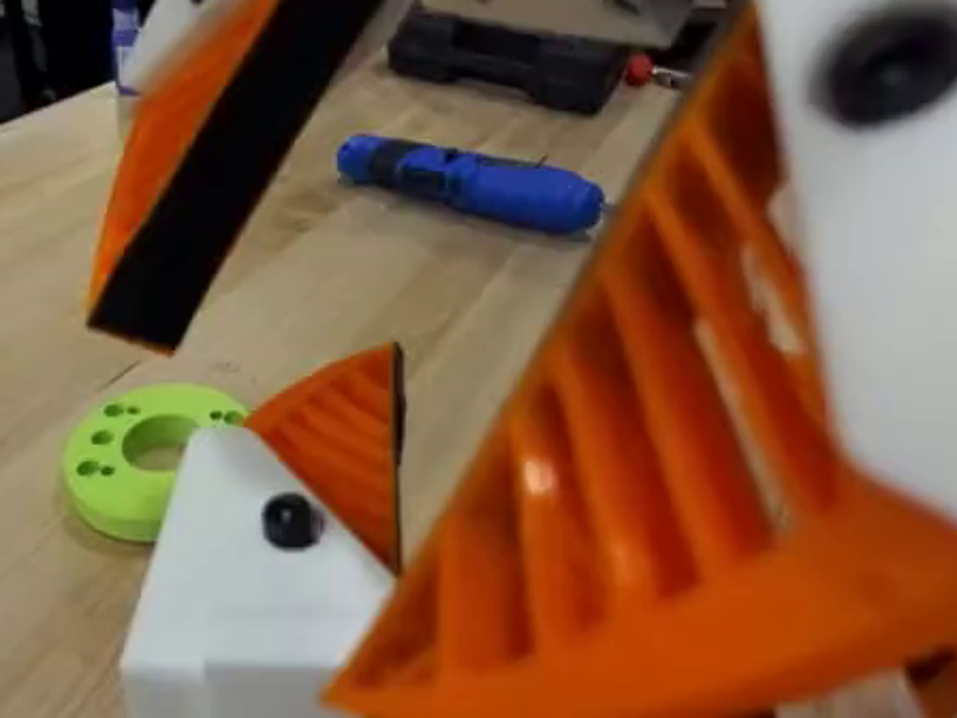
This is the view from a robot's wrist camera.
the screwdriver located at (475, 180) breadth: 47 millimetres.
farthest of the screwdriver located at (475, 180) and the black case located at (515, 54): The black case.
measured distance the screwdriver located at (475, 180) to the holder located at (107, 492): 350 millimetres.
